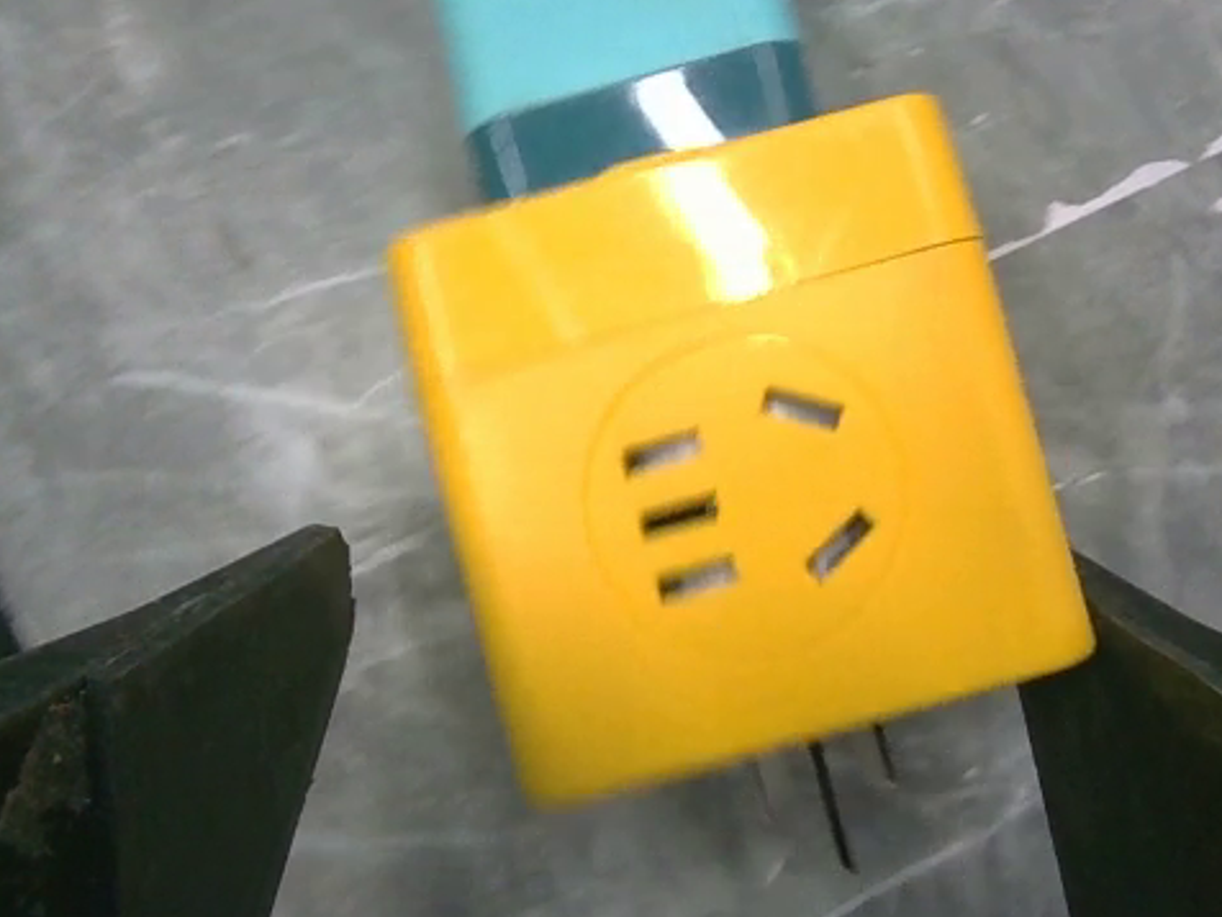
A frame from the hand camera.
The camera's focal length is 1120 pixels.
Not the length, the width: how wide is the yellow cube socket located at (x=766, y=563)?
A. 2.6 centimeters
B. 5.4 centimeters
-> B
